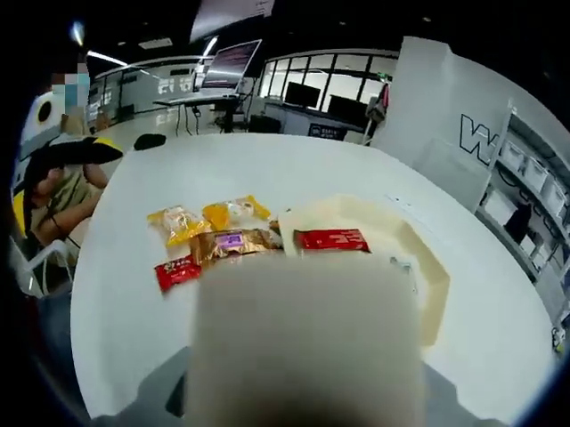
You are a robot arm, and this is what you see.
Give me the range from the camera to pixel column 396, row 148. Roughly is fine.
Maybe 2196 millimetres.
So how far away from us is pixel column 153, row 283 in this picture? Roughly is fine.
It's roughly 131 millimetres from the lens.
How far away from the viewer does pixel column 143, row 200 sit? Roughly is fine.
210 millimetres, roughly.
